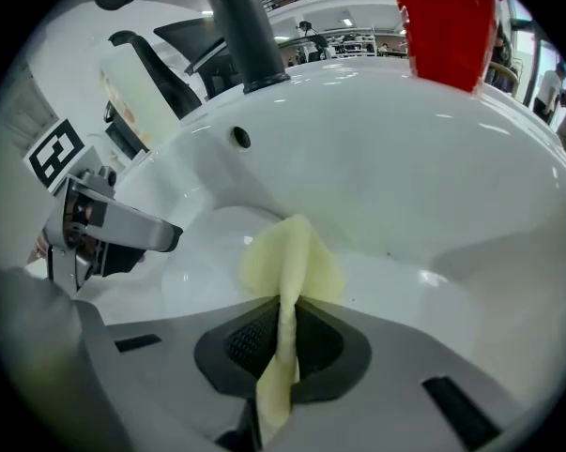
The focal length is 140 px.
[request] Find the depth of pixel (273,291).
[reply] 0.119 m
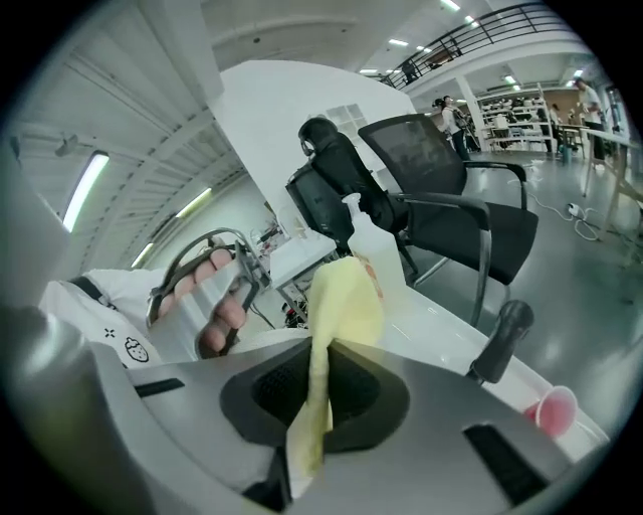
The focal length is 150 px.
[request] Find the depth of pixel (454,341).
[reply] 0.228 m
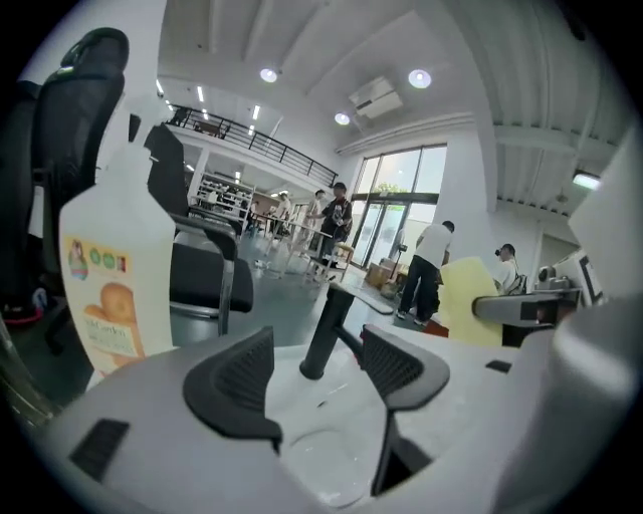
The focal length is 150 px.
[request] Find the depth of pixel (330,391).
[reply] 0.216 m
